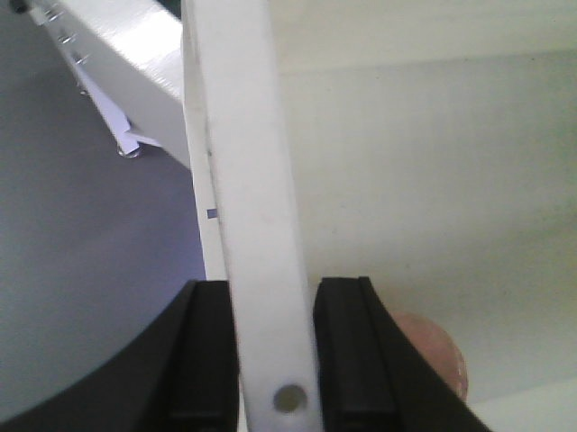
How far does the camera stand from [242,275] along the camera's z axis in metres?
0.082

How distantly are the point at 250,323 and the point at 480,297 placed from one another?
311mm

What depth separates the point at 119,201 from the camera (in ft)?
3.791

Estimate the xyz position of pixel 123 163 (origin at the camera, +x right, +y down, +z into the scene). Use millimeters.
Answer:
(-407, -87, 1185)

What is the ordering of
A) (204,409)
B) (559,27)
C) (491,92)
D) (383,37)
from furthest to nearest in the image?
(491,92)
(559,27)
(383,37)
(204,409)

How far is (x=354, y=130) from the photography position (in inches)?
13.10

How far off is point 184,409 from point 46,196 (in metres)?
1.189

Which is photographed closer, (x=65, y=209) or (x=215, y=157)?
(x=215, y=157)

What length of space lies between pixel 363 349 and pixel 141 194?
1.156 metres

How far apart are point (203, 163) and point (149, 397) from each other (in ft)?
0.559

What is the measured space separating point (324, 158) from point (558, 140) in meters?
0.198

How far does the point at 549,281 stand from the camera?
0.353 metres

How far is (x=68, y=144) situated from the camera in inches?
45.65

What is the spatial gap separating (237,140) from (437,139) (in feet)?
0.961

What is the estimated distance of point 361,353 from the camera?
8.0 cm

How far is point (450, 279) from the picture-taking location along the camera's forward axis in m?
0.339

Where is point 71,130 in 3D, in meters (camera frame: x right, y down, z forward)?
(-0.540, -0.172, 1.178)

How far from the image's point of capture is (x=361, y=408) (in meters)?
0.070

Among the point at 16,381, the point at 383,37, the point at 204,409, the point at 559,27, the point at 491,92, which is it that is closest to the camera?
the point at 204,409

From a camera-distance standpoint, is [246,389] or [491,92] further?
[491,92]

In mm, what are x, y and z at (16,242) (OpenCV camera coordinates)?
(-651, 116, 1122)

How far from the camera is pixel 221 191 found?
84mm
